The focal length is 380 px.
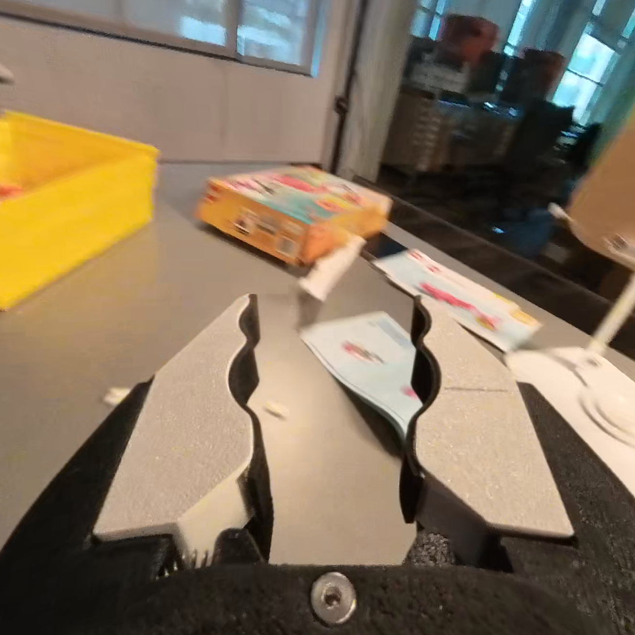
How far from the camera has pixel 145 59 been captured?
2.60 m

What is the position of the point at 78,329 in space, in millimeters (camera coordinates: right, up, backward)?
(-223, -13, -375)

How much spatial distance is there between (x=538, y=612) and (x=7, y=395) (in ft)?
1.21

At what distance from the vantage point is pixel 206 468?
0.236 ft

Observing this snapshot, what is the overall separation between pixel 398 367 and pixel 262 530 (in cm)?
21.4

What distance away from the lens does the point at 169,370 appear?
9.8cm

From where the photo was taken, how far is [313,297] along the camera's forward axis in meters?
0.49

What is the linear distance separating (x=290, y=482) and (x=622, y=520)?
244mm

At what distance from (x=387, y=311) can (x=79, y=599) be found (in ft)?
1.52

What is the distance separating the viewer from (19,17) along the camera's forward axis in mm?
2230

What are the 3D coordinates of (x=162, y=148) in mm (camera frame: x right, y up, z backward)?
(-1107, 1217, -2913)

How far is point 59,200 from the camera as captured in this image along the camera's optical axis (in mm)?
402

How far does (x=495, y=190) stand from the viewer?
4.19 metres

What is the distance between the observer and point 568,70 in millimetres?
4784

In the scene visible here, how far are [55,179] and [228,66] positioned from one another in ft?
9.32

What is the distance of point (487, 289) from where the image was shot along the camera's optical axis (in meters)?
0.60

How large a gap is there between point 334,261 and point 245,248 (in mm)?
132

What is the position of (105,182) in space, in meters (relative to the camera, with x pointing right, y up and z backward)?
(-0.240, 0.153, -0.462)
